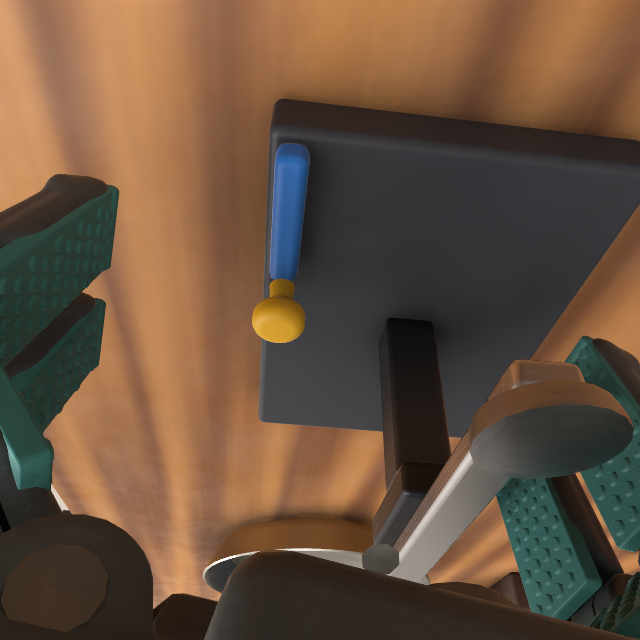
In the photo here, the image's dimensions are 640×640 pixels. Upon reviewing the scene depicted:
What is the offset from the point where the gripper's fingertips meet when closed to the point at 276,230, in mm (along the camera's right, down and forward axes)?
(-15, -33, 17)

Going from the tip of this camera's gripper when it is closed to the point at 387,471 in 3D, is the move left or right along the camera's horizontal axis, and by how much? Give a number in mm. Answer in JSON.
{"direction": "right", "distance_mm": 19}

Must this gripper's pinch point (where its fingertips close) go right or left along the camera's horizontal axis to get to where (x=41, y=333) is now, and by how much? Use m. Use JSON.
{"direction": "left", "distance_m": 0.062}

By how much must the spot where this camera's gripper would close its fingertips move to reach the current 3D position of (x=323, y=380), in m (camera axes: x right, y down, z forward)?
(-0.001, 0.019, 0.095)

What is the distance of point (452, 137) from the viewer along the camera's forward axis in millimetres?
146

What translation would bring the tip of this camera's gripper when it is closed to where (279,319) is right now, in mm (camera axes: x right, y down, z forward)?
(-14, -7, 19)

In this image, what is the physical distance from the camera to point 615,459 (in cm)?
10.7

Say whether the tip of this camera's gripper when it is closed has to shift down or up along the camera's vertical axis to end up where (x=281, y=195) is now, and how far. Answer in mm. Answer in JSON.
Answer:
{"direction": "up", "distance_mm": 41}

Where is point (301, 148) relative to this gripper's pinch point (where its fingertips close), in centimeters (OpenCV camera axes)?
(-0.7, -5.2, 0.3)

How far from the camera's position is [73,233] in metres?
0.101

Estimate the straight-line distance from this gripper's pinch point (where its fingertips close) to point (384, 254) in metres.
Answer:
0.051

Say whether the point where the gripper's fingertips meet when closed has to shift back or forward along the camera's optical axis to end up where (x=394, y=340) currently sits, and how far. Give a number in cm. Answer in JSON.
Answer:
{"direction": "forward", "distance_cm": 5.4}

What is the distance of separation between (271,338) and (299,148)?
5.6cm

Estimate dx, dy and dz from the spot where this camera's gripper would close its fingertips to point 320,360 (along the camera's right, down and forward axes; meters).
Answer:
(-0.002, 0.009, 0.084)

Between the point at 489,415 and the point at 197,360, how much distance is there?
0.188m

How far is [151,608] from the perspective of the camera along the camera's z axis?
0.152 feet

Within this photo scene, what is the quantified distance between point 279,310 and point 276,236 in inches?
0.85

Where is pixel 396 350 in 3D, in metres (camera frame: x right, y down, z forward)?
(0.027, 0.011, 0.187)

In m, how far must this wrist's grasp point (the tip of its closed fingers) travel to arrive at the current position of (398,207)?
0.051

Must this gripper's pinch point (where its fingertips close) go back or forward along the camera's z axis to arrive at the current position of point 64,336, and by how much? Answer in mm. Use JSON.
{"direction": "back", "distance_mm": 19}
